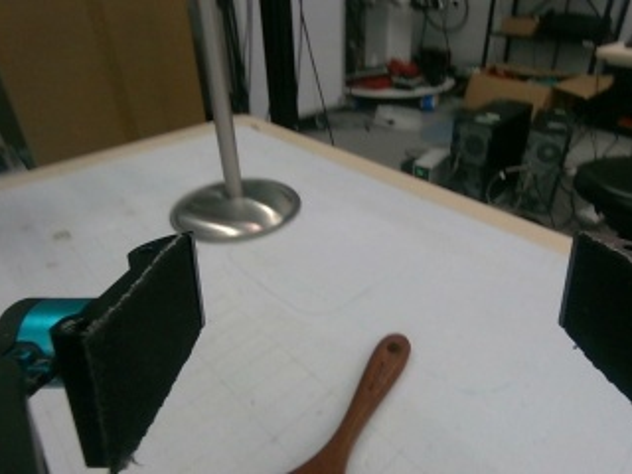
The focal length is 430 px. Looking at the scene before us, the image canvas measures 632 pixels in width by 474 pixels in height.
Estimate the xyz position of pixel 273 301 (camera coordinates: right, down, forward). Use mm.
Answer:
(-35, 53, 359)

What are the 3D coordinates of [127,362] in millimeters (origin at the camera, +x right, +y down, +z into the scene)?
(-30, 20, 70)

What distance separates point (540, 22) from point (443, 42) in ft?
2.410

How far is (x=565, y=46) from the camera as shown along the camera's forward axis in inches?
103.10

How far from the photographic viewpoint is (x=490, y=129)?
5.121 ft

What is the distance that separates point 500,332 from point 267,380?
0.572 ft

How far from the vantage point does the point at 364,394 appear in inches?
10.43

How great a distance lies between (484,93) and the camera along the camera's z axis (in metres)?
2.508

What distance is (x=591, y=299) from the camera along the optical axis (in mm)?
84

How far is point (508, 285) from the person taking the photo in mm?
359

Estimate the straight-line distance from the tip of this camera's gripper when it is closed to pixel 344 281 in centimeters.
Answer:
26.6

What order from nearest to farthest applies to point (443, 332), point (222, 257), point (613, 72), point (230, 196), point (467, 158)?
point (443, 332)
point (222, 257)
point (230, 196)
point (467, 158)
point (613, 72)

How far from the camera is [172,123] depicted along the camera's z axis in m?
2.079

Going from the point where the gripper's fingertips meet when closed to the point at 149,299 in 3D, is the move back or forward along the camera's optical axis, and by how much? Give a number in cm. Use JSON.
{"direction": "back", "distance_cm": 3.5}

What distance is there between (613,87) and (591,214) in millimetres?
1277

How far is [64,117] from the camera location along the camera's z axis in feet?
5.858

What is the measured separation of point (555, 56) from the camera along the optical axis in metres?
2.689

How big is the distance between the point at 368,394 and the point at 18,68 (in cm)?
192.1

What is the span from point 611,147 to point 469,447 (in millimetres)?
2444

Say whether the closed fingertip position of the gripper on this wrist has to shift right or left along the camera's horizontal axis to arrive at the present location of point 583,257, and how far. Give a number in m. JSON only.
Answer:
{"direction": "right", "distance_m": 0.042}

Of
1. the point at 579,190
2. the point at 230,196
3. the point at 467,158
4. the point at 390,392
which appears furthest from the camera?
the point at 467,158

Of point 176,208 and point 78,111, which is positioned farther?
point 78,111

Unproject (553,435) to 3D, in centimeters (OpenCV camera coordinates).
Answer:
(14.0, 11.7, 24.5)

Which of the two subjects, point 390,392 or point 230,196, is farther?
point 230,196

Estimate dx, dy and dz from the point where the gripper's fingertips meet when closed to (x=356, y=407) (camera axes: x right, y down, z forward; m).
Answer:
(0.011, 0.095, 0.145)

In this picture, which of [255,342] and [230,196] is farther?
[230,196]

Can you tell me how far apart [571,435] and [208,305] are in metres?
0.273
